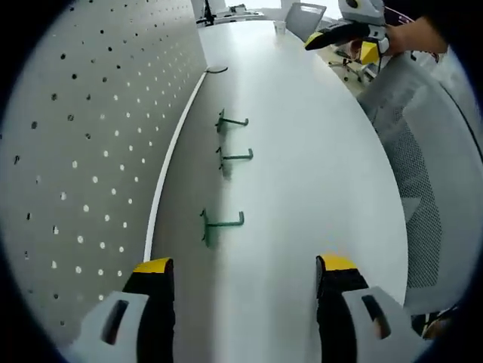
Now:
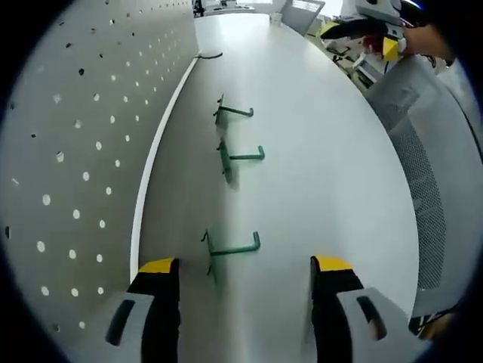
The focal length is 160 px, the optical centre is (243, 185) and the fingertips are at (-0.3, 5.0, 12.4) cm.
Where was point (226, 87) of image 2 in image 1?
[228, 101]
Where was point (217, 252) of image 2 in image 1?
[211, 224]
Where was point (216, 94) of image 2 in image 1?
[219, 107]
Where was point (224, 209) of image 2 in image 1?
[219, 194]
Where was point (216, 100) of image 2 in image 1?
[218, 113]
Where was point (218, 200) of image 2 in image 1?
[215, 188]
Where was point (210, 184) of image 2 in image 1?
[210, 176]
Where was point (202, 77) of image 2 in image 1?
[209, 92]
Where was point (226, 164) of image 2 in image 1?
[221, 162]
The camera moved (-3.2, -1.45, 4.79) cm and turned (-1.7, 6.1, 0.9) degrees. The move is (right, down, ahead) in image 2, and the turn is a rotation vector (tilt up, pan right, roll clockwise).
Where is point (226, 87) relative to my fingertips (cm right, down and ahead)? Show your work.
Match in image 1: (228, 101)
Lens distortion: significant, but it mostly cancels in the depth
Corrected for the turn = (228, 101) rotated by (1.7, -6.1, -0.9) degrees = (209, 94)
Shift in x = 209 - 226 = -17 px
Pixels from centre = 209 - 243 = -34 px
Depth = (focal length · move right - pixels from centre · move ahead) / shift = (160 · (-3.2) - (-34) · 4.79) / (-17) = (-512 - (-162.86)) / (-17) = -349.14 / (-17) = 20.5 cm
Right of the camera ≈ -2.6 cm
Down from the camera ≈ -14.5 cm
From the fingertips = (right, down, depth) - fingertips = (-2.6, -14.5, 20.5) - (-0.3, 5.0, 12.4) = (-2.3, -19.5, 8.1) cm
Is that point where the fingertips would close? no
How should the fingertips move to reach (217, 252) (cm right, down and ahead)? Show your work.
Match in image 1: (211, 224)
Lens distortion: small
Corrected for the turn = (211, 224) rotated by (1.7, -6.1, -0.9) degrees = (194, 221)
Shift in y = 221 - 252 = -31 px
Pixels from centre = 221 - 185 = 36 px
Depth = (focal length · move down - pixels from centre · move ahead) / shift = (160 · (-1.45) - 36 · 4.79) / (-31) = (-232 - 172.44) / (-31) = -404.44 / (-31) = 13.0 cm
Right of the camera ≈ -2.3 cm
Down from the camera ≈ 5.8 cm
From the fingertips = (right, down, depth) - fingertips = (-2.3, 5.8, 13.0) - (-0.3, 5.0, 12.4) = (-2.0, 0.8, 0.6) cm
Is that point where the fingertips would close? maybe
